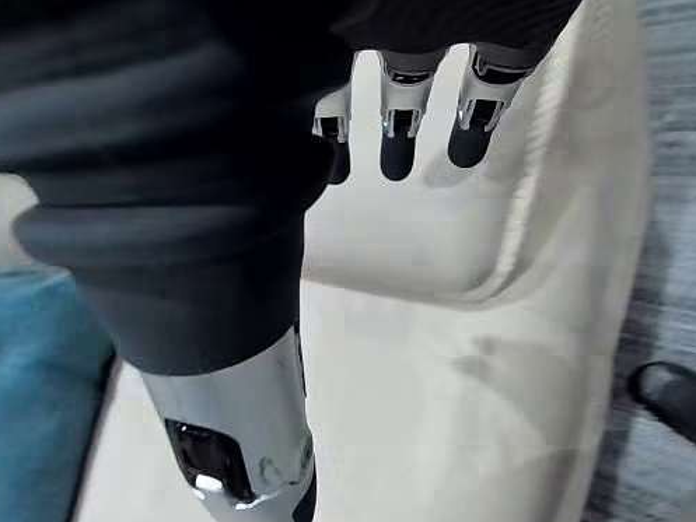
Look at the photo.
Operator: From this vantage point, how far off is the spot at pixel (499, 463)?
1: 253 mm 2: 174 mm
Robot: 1: 253 mm
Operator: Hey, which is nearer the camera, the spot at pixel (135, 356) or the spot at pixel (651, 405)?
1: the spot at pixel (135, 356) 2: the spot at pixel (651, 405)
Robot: 1: the spot at pixel (135, 356)
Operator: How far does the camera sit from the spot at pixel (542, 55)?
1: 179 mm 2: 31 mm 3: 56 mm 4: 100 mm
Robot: 4: 100 mm
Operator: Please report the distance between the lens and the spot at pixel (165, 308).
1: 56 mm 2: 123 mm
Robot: 1: 56 mm
